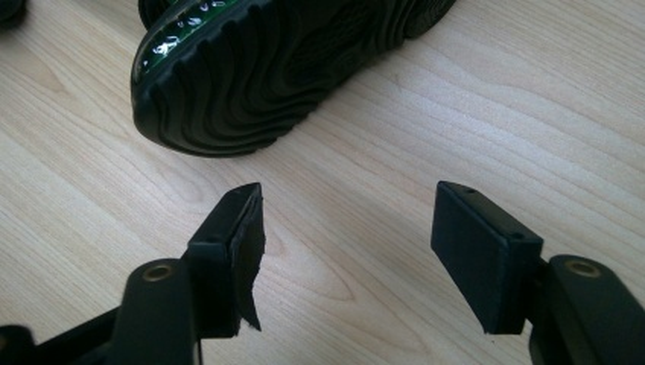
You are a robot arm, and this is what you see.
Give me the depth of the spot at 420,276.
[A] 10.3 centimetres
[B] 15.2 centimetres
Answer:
[B]
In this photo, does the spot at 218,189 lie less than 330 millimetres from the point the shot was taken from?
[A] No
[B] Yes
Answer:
[B]
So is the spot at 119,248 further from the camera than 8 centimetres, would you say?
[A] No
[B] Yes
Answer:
[B]
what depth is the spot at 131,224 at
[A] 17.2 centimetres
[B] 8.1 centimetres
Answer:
[A]
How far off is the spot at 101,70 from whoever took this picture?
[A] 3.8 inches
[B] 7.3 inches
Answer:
[B]
